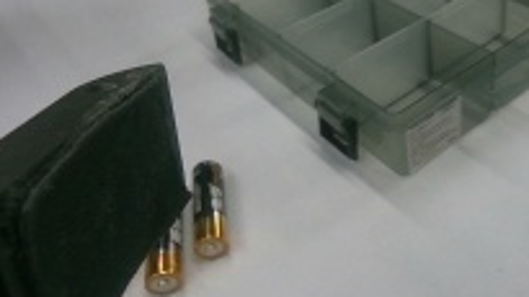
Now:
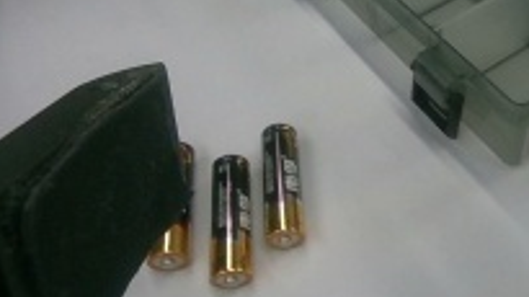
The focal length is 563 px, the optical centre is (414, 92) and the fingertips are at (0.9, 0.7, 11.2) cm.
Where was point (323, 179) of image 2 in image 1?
[245, 203]
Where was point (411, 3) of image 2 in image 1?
[314, 56]
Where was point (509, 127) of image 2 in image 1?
[392, 137]
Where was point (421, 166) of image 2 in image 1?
[329, 185]
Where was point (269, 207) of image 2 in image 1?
[197, 225]
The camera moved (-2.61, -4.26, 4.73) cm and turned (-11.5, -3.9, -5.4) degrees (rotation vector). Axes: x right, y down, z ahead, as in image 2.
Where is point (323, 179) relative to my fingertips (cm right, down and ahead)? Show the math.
Match in image 1: (245, 203)
Lens distortion: small
Corrected for the turn = (245, 203) rotated by (11.5, 3.9, 5.4) degrees = (284, 74)
Parallax in y = 74 − 179 = -105 px
Pixels from centre = 74 − 92 = -18 px
Depth = (focal length × move down − pixels from centre × move ahead) ÷ parallax = (563 × (-4.26) − (-18) × 4.73) ÷ (-105) = (-2398.38 − (-85.14)) ÷ (-105) = -2313.24 ÷ (-105) = 22.0 cm
Right of the camera = (x − centre x) × depth ÷ focal length = (323 − 414) × 22.0 ÷ 563 = -3.6 cm
Down from the camera = (y − centre y) × depth ÷ focal length = (179 − 92) × 22.0 ÷ 563 = 3.4 cm
From the fingertips = (right, down, depth) − fingertips = (-3.6, 3.4, 22.0) − (0.9, 0.7, 11.2) = (-4.5, 2.7, 10.8) cm
Between the fingers? no
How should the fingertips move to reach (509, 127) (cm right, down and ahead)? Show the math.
Match in image 1: (392, 137)
Lens distortion: small
Corrected for the turn = (392, 137) rotated by (11.5, 3.9, 5.4) degrees = (432, 23)
Parallax in y = 23 − 127 = -104 px
Pixels from centre = 23 − 92 = -69 px
Depth = (focal length × move down − pixels from centre × move ahead) ÷ parallax = (563 × (-4.26) − (-69) × 4.73) ÷ (-104) = (-2398.38 − (-326.37)) ÷ (-104) = -2072.01 ÷ (-104) = 19.9 cm
Right of the camera = (x − centre x) × depth ÷ focal length = (509 − 414) × 19.9 ÷ 563 = 3.4 cm
Down from the camera = (y − centre y) × depth ÷ focal length = (127 − 92) × 19.9 ÷ 563 = 1.2 cm
From the fingertips = (right, down, depth) − fingertips = (3.4, 1.2, 19.9) − (0.9, 0.7, 11.2) = (2.5, 0.5, 8.7) cm
Between the fingers? no
